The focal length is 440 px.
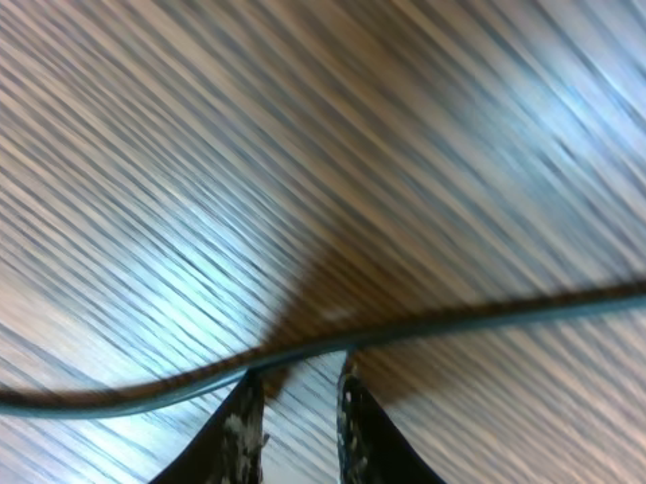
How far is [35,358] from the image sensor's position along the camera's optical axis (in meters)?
0.105

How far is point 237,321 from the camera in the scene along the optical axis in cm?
9.4

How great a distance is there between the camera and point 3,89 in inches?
3.21

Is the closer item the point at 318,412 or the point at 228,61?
the point at 228,61

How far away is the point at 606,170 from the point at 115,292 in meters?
0.099

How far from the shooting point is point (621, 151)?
0.241 ft

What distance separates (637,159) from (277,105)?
0.061 m

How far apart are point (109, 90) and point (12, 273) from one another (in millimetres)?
51

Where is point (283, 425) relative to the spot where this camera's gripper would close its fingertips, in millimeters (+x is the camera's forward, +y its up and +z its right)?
(9, -10, -4)

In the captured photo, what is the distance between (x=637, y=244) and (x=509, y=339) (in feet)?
0.093

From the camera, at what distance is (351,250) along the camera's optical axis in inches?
3.36

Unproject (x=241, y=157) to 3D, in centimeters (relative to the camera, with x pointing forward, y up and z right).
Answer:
(8.2, 1.6, -1.5)

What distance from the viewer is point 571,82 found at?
7.1 cm

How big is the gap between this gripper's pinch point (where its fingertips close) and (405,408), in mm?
24

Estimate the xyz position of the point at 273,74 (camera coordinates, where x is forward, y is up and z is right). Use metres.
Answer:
(0.076, 0.029, -0.009)

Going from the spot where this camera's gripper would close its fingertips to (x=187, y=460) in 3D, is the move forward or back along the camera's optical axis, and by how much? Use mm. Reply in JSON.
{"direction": "back", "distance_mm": 37}

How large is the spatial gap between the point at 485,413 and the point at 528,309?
27mm

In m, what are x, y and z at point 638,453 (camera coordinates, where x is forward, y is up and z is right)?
(0.095, -0.045, 0.067)

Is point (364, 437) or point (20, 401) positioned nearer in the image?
point (364, 437)

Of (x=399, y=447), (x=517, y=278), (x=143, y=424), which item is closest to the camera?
(x=399, y=447)

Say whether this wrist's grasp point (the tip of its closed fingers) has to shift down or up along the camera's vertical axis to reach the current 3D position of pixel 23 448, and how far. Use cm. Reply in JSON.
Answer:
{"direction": "down", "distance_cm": 2.4}

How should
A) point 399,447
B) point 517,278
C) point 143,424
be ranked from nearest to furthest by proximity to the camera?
point 399,447
point 517,278
point 143,424

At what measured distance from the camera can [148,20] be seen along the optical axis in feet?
0.245

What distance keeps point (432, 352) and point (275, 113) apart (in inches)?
2.25

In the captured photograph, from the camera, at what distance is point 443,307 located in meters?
0.088

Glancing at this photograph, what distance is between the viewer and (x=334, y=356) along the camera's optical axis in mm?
95

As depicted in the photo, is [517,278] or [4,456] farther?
[4,456]
